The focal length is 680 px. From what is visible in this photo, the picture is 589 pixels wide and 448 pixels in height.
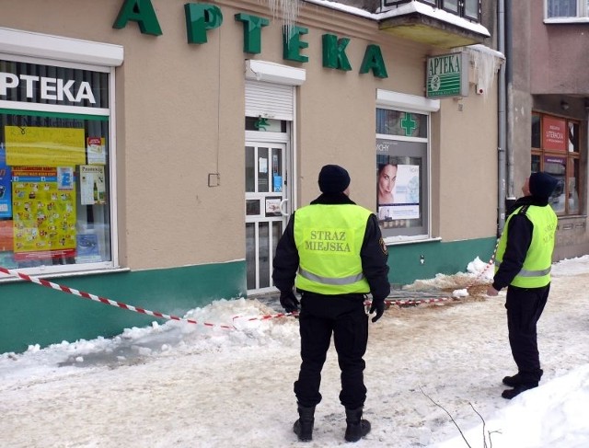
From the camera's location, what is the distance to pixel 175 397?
18.2 ft

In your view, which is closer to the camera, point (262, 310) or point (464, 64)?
point (262, 310)

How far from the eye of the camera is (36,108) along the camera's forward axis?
6.98m

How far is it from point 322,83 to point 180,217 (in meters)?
3.13

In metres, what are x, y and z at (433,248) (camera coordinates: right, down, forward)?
(2.40, 0.43, 11.86)

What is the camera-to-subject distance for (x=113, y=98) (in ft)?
24.5

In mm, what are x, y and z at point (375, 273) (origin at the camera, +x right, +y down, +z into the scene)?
(528, 326, 4488)

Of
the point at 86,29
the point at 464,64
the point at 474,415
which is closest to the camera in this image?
the point at 474,415

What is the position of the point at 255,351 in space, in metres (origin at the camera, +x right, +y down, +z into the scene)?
(-0.40, 1.30, 6.95)

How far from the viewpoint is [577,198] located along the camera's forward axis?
1645 centimetres

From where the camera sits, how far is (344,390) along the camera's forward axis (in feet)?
15.1

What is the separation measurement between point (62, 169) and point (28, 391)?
99.9 inches

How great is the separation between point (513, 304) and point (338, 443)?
1918 mm

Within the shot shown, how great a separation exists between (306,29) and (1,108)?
4.27 meters

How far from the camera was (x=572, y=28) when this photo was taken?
14398 mm

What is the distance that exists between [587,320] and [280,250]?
18.5 ft

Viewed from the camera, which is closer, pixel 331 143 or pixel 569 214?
pixel 331 143

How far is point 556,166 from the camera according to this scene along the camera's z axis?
1577 cm

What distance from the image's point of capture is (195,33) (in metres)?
7.91

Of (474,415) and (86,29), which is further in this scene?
(86,29)

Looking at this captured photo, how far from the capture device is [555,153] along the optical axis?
1566 centimetres

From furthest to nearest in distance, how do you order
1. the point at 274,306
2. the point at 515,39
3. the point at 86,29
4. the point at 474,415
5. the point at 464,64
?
the point at 515,39 > the point at 464,64 > the point at 274,306 > the point at 86,29 > the point at 474,415

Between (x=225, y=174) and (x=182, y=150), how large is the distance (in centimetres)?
69
